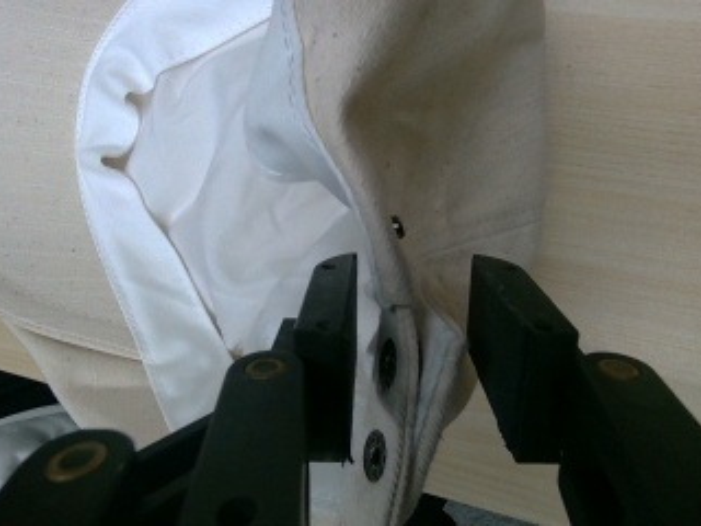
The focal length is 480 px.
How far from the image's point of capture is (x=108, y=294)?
23.0 centimetres

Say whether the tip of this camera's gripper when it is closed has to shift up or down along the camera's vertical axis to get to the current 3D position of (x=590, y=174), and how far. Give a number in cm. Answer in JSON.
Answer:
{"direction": "up", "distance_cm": 3.7}

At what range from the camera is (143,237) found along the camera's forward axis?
0.216m

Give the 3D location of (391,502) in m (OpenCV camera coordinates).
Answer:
(0.007, 0.039, 0.078)

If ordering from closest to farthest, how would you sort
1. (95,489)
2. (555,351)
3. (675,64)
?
1. (95,489)
2. (555,351)
3. (675,64)

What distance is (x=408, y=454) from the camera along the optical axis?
7.6 cm

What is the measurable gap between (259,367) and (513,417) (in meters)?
0.041

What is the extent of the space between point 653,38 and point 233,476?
175mm

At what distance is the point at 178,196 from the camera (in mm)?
207

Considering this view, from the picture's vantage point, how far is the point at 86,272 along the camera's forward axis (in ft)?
0.759

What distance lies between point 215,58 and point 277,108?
141mm

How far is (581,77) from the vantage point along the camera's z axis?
0.511ft

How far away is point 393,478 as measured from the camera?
77 millimetres

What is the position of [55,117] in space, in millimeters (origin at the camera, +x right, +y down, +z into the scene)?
(-133, -66, 221)

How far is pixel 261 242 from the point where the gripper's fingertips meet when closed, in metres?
0.095

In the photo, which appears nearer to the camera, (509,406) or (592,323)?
(509,406)

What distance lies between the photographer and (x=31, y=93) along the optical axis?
222 mm

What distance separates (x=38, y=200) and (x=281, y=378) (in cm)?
22.0

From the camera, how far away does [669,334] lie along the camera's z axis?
163mm

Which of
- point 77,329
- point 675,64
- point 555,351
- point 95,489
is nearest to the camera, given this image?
point 95,489

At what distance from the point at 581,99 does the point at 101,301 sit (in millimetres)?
222

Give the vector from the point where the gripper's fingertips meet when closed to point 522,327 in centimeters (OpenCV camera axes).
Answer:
(1.3, 0.4, -3.8)

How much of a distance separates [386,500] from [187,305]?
153 millimetres

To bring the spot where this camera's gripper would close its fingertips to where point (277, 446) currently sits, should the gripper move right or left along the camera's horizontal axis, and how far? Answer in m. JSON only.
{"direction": "left", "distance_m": 0.023}

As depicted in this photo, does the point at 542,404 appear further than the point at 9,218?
No

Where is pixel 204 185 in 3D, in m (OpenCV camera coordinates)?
(-0.059, -0.032, 0.198)
